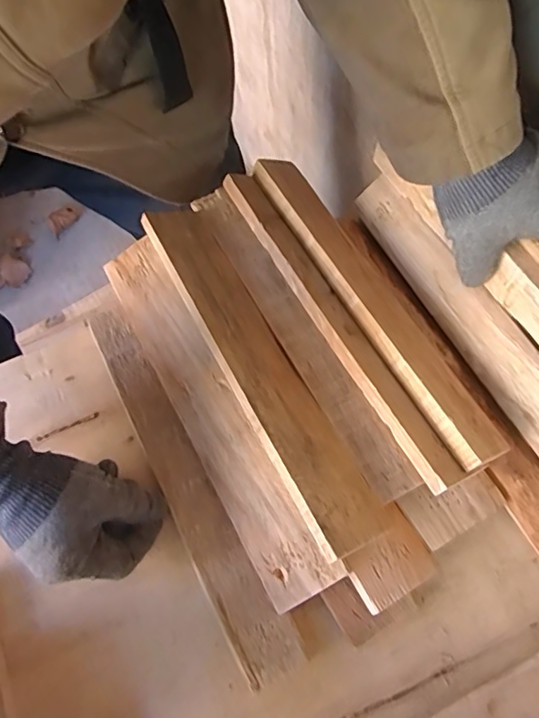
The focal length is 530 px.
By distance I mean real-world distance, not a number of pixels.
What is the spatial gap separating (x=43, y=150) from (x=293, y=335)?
255 millimetres

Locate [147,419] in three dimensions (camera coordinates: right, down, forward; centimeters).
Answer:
(-10.8, 5.3, 47.4)

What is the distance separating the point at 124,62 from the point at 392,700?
535 mm

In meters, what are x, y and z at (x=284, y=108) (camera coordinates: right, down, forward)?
(0.028, -0.465, 0.991)

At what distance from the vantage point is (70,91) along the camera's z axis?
1.328 ft

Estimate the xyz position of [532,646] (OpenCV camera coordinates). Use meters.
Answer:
(0.194, 0.212, 0.394)

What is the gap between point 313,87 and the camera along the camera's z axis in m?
0.857

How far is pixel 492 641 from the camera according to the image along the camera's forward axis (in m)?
0.398

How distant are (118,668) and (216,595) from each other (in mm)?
93

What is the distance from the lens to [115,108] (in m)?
0.442

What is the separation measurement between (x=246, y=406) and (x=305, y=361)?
0.073 m

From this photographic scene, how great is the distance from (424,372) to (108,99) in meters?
0.339

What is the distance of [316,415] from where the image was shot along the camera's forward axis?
442mm

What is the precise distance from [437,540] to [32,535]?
0.982 feet

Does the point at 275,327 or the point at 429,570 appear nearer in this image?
the point at 429,570

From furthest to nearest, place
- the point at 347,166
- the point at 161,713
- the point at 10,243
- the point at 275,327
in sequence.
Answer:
1. the point at 10,243
2. the point at 347,166
3. the point at 275,327
4. the point at 161,713

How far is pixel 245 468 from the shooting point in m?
0.430

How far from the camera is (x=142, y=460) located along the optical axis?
0.470 metres

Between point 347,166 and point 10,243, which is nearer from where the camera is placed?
point 347,166

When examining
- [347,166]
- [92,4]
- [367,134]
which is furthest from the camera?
[347,166]

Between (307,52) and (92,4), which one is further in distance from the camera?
(307,52)

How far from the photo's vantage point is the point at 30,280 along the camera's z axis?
1.318 m

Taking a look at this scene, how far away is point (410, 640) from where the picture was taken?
39.9 centimetres
